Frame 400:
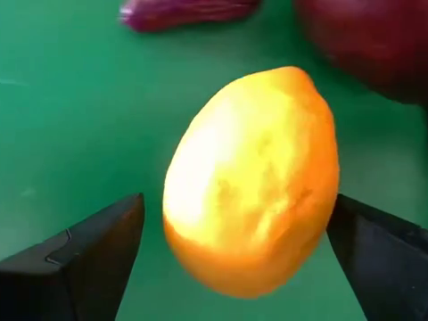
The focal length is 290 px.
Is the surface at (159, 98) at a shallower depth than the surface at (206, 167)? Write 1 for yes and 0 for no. 0
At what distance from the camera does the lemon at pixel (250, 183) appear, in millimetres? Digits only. 81
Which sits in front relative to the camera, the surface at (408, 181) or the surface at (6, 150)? surface at (6, 150)
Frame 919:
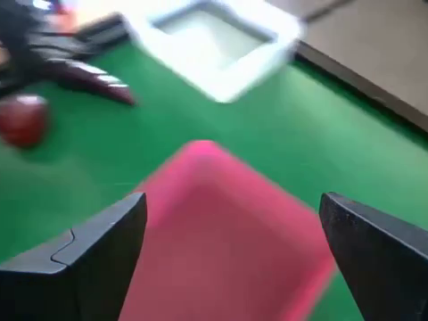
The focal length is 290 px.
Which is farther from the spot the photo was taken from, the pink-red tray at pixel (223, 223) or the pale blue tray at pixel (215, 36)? pale blue tray
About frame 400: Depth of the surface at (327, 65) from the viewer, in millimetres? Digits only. 149
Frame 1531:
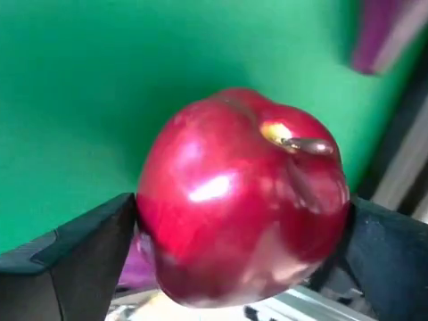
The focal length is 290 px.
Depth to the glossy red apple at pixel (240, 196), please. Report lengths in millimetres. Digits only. 76
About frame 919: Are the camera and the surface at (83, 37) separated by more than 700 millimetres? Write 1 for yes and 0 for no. 0
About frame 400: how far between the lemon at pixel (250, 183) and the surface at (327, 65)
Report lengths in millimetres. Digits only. 100
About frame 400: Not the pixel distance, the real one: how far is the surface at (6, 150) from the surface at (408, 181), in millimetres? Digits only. 206
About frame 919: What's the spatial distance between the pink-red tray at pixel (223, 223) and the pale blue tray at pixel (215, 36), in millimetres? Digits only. 387
